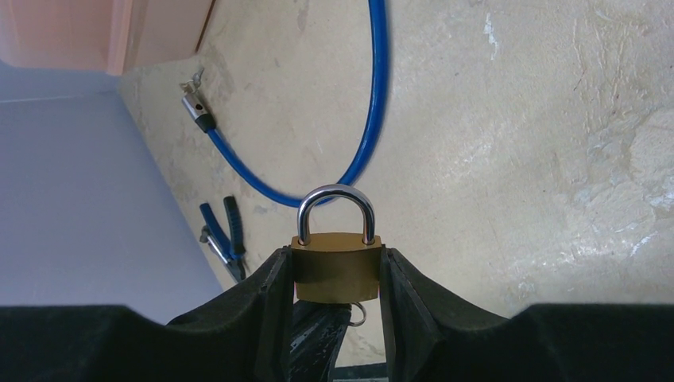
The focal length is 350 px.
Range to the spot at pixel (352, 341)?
46.4 centimetres.

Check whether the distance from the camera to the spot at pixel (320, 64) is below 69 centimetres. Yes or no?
yes

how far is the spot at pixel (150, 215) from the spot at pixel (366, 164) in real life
57.1 centimetres or so.

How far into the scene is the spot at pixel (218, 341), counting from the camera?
I'd estimate 6.2 centimetres.

